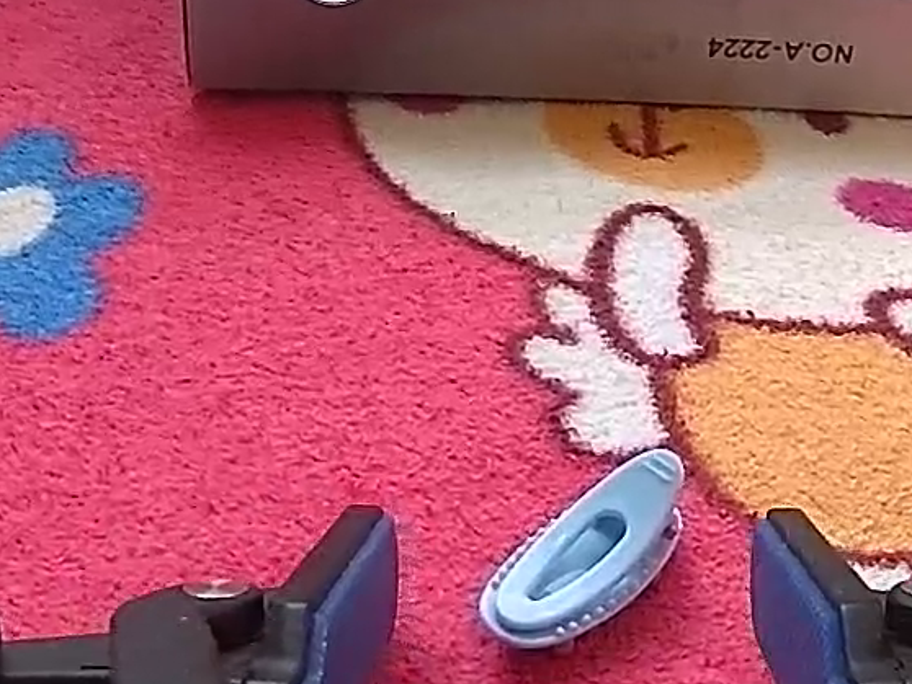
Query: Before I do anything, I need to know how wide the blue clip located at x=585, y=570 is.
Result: 17 mm
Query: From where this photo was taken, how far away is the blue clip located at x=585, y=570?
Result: 172 mm
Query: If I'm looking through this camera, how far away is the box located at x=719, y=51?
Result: 295 mm
